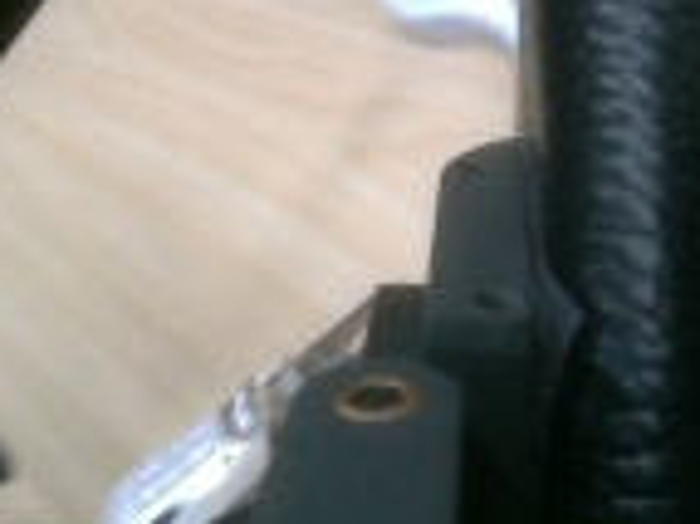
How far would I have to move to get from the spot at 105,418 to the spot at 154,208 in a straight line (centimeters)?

9.0 centimeters

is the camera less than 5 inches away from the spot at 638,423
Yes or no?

Yes

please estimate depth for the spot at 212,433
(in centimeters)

35.1 centimeters

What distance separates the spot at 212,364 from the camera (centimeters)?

39.7 centimeters

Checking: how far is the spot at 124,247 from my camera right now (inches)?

18.1 inches

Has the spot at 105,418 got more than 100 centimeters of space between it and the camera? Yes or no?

No

